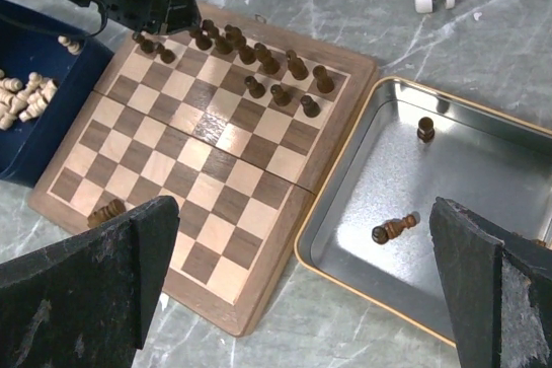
[request] The board seen at 173,136: still ahead of the fingertips after they advance 100 mm in the direction they face?
[reply] Yes
[request] The pawn seen at 256,88: still ahead of the fingertips after they advance 100 mm in the direction they face?
[reply] Yes
[request] How far must I translate sideways so my jaws align with the board seen at 173,136 in millimeters?
[reply] Left 147 mm
